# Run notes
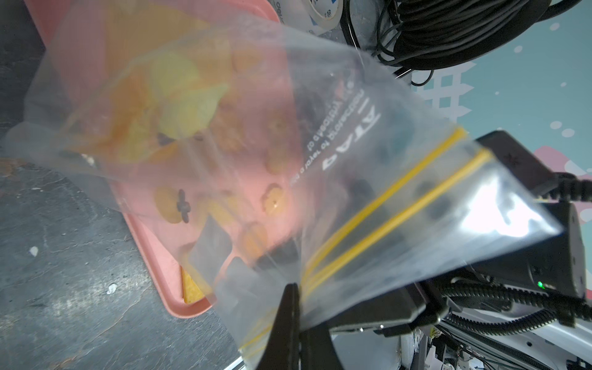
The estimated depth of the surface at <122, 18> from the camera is 16.5 cm.
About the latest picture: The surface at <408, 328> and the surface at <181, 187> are 21.4 cm apart.
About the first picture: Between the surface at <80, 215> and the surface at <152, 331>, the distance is 12.6 cm.
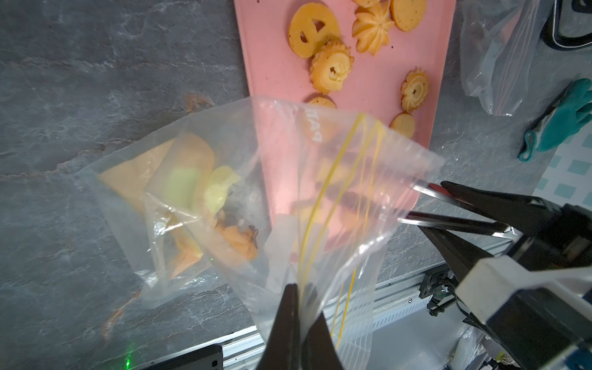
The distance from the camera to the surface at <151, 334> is 21.2 cm.
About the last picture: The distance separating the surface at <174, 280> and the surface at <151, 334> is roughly 7.1 cm.
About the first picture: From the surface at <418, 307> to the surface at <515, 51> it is 74.7 cm.
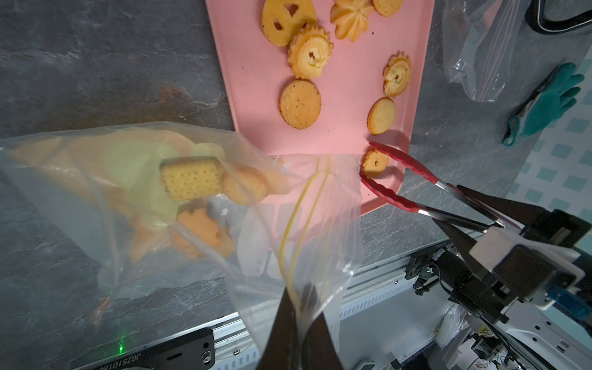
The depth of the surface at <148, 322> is 22.5 cm.
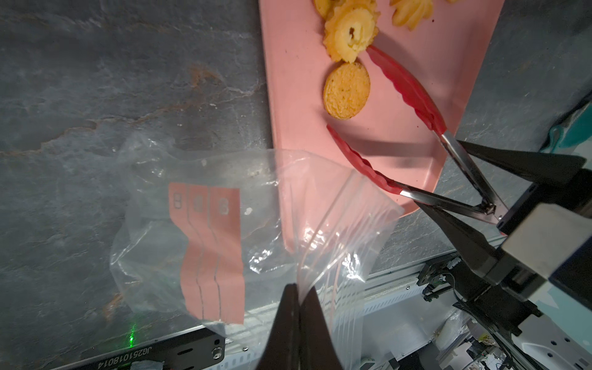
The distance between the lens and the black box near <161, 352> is 23.2 cm.
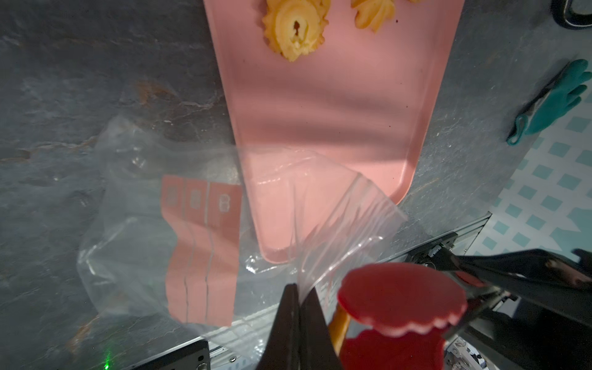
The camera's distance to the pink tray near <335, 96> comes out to 17.8 cm.
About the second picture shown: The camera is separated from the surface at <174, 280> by 19.5 cm.
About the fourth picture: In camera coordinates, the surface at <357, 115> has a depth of 19.0 cm.
